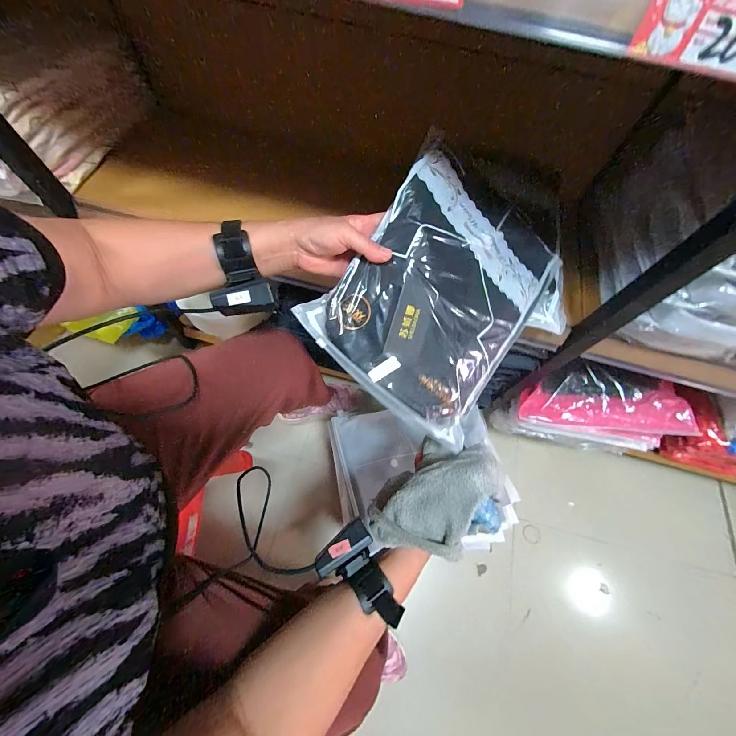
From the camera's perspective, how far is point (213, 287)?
0.354m

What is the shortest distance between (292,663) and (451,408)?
29.6 centimetres

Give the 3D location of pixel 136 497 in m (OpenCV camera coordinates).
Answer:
(-0.190, 0.106, 0.257)

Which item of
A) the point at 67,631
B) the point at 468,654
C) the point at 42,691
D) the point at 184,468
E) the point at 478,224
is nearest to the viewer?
the point at 42,691

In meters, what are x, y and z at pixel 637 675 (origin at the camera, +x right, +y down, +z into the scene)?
(0.711, 0.812, 0.828)

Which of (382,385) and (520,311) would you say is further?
(520,311)

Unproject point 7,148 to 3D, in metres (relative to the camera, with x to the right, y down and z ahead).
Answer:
(-0.529, -0.322, 0.461)

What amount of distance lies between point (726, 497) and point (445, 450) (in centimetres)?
110.5

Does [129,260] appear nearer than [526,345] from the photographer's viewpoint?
Yes

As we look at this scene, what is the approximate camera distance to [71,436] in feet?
0.696

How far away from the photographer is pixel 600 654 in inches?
34.96

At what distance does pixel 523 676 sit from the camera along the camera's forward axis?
937 mm

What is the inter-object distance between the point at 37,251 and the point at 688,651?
4.800 feet

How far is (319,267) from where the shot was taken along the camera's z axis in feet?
1.211

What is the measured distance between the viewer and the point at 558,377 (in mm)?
628

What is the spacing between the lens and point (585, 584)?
3.322 feet

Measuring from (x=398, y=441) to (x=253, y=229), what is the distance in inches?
19.49

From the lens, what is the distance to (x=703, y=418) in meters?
0.741

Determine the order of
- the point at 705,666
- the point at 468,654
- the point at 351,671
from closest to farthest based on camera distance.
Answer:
the point at 351,671
the point at 705,666
the point at 468,654

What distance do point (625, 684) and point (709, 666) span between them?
0.656ft

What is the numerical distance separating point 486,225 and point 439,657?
4.382 ft

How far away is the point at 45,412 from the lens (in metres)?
0.202

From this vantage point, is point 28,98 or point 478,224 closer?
point 478,224
